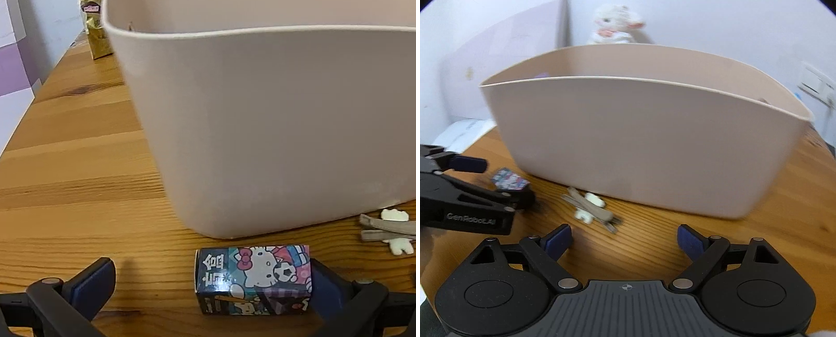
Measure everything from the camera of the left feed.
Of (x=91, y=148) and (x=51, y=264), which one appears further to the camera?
(x=91, y=148)

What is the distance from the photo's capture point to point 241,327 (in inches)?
5.47

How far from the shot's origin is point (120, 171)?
0.223 meters

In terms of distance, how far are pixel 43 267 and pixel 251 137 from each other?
14.3 cm

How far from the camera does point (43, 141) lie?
10.30 inches

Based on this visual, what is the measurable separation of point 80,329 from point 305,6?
291 mm

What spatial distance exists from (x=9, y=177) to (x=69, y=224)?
87 mm

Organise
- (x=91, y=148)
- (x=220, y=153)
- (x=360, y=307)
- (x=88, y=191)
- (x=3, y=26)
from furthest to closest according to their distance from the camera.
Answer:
(x=3, y=26) → (x=91, y=148) → (x=88, y=191) → (x=220, y=153) → (x=360, y=307)

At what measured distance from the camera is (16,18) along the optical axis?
0.473 m

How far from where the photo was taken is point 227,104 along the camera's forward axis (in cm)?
10.1

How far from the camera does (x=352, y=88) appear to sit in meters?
0.099

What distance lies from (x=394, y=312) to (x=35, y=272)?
0.594 ft

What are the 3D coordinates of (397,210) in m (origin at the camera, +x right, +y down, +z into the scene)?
(0.111, 0.024, 0.172)

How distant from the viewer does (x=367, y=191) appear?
14.9 cm

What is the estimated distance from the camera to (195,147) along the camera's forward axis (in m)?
0.116

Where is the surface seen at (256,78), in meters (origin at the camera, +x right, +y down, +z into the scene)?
(0.014, -0.026, 0.094)

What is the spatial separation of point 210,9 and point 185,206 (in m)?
0.179

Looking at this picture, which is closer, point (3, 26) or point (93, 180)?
point (93, 180)

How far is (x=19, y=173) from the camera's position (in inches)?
9.25

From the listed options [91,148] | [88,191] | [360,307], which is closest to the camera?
[360,307]

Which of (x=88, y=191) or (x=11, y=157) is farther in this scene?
(x=11, y=157)

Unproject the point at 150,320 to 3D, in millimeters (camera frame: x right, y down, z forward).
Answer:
(-28, 72, 145)

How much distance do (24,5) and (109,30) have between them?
0.591 metres
